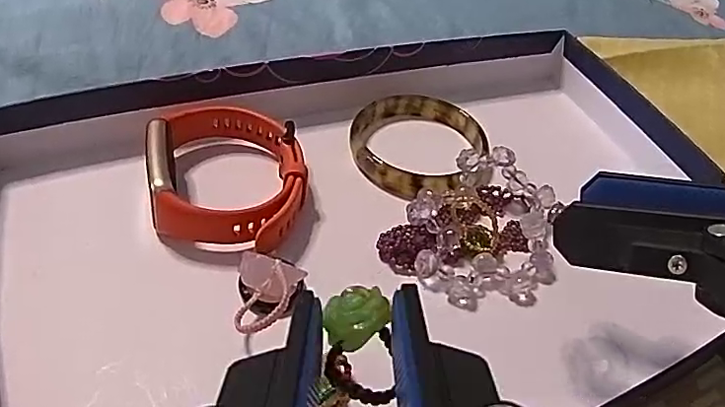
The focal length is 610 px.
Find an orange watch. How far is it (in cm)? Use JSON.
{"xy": [179, 221], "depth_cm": 20.5}
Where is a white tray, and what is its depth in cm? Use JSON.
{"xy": [86, 332], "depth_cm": 18.2}
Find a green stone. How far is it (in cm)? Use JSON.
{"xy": [359, 309], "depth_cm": 13.0}
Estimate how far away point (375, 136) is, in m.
0.276
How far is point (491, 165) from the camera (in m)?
0.245
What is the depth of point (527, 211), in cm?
24.3
